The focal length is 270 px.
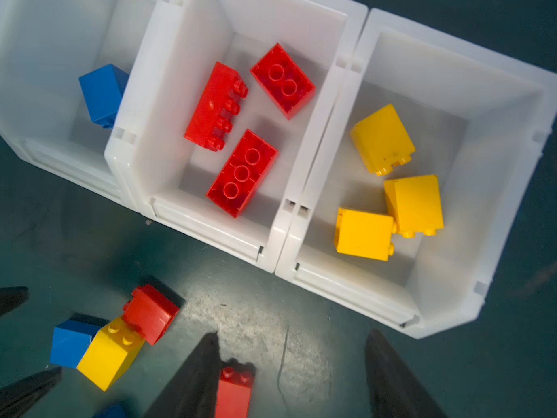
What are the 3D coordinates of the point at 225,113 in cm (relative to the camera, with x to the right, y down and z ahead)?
(-4.5, -7.7, 23.1)

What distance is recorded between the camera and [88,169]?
0.725ft

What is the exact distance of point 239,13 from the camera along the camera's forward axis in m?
0.211

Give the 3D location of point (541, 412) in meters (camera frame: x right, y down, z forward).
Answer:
(0.222, 0.161, 0.233)

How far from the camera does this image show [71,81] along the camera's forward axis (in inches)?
9.72

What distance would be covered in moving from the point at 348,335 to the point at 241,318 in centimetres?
9.9

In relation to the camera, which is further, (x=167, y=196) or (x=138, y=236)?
(x=138, y=236)

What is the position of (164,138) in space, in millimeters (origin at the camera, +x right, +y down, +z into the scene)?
(-85, -50, 205)

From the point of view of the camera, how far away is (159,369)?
0.891 ft

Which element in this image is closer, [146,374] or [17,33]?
[17,33]

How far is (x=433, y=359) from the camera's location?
0.241m

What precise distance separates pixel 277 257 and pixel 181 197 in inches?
4.10

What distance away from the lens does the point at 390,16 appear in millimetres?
158

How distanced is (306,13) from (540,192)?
23.5 centimetres

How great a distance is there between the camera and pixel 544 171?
22.3cm

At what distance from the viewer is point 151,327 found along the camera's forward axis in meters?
0.255

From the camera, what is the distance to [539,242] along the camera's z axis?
226 mm

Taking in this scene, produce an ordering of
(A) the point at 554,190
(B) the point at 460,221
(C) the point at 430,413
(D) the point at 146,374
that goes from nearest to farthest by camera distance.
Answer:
(C) the point at 430,413 < (B) the point at 460,221 < (A) the point at 554,190 < (D) the point at 146,374

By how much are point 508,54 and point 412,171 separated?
12.3cm

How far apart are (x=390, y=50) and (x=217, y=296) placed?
0.236 metres

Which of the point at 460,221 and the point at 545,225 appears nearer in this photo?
the point at 460,221

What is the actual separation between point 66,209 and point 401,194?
1.013 ft

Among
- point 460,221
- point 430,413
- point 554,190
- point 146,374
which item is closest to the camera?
point 430,413
